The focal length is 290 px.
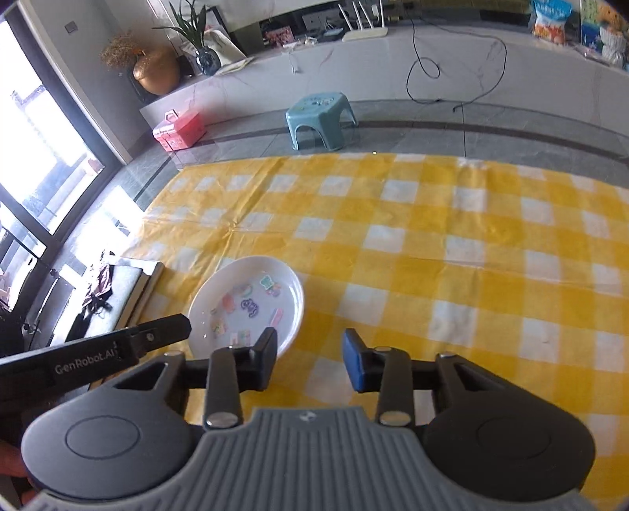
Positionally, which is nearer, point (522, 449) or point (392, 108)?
point (522, 449)

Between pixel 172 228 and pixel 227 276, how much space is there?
0.465 ft

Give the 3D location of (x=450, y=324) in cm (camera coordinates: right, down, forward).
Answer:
(8.8, 3.7, 16.8)

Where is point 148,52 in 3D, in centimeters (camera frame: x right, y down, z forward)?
(-105.6, -139.5, 133.1)

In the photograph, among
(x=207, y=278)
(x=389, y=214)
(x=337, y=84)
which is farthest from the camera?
(x=337, y=84)

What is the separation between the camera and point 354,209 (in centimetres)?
24.9

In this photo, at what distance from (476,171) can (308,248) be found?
0.171m

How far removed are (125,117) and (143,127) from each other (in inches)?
7.21

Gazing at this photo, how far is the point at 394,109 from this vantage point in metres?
1.065

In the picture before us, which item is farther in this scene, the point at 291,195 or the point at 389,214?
the point at 291,195

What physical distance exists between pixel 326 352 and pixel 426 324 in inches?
2.61

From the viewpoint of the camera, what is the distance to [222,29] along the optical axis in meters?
1.201

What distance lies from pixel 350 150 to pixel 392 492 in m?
1.063

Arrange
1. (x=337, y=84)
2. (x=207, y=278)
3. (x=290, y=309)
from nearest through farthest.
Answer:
1. (x=290, y=309)
2. (x=207, y=278)
3. (x=337, y=84)

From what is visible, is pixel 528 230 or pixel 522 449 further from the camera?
pixel 528 230

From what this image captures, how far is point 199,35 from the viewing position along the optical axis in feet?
3.840

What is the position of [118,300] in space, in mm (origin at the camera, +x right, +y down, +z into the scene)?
(-192, 36, 250)

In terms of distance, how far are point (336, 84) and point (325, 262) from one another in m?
1.232

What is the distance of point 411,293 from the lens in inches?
7.42

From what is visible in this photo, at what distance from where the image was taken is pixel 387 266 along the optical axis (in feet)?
0.678

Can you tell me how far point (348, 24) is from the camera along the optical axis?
1003 millimetres

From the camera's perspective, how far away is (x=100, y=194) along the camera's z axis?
5.873ft

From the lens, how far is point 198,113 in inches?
58.12
